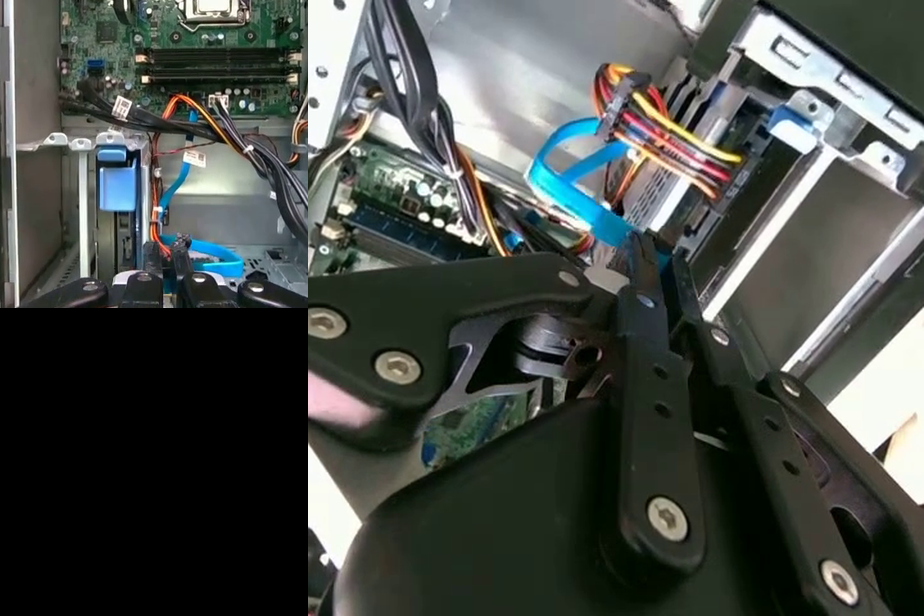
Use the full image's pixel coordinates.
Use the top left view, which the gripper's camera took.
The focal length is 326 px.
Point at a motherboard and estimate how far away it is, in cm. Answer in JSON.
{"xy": [211, 18], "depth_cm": 32.3}
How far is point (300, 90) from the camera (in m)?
0.326
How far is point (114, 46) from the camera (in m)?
0.335
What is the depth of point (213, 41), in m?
0.327
